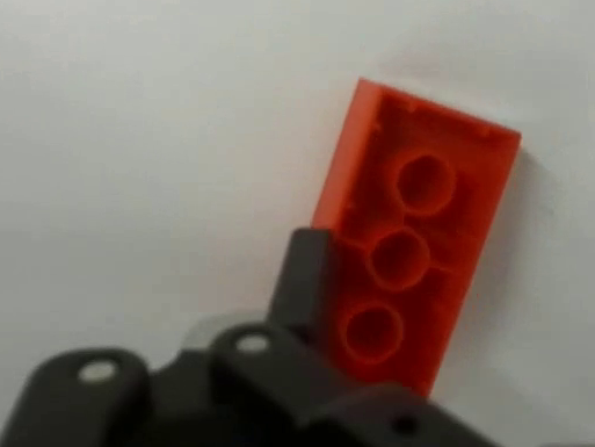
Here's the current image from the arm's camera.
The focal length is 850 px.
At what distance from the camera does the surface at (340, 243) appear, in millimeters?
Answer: Looks like 166 mm.
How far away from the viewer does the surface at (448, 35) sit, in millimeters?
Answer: It's about 184 mm away.
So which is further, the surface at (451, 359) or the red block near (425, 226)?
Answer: It's the surface at (451, 359).
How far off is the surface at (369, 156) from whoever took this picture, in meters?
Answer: 0.166 m.
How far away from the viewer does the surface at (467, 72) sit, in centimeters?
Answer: Around 18.7 cm.
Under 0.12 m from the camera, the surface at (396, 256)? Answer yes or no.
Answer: no
